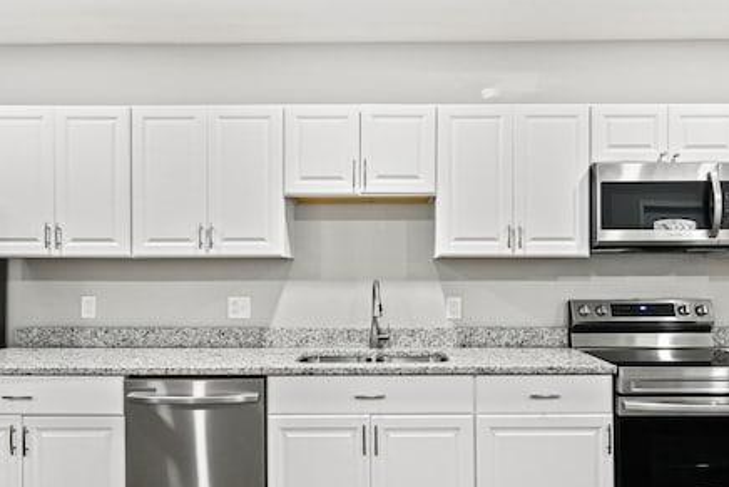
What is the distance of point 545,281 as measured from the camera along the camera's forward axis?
3677 millimetres

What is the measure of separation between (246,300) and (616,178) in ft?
6.27

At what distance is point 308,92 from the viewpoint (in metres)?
3.77

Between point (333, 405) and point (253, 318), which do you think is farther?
point (253, 318)

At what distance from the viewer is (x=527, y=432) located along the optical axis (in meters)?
2.94

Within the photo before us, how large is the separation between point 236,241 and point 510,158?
1.34m

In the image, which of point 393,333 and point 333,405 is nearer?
point 333,405

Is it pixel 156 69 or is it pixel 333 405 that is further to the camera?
pixel 156 69

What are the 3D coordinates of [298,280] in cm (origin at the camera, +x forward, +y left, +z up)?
(374, 34, -19)

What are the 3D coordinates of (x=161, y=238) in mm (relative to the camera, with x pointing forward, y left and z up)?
(3429, 953, 21)

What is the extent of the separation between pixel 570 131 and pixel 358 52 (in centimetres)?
117

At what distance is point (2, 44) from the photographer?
12.6ft

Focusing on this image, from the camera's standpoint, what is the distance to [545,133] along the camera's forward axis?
3.36 metres

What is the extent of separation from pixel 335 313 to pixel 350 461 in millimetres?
939

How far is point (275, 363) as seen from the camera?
9.94ft

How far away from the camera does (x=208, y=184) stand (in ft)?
11.2

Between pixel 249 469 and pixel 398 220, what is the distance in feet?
4.76

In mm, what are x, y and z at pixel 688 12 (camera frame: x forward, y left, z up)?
(3351, -1504, 1071)

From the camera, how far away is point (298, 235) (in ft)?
12.2

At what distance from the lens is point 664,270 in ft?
12.0

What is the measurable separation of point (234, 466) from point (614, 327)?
6.43 feet
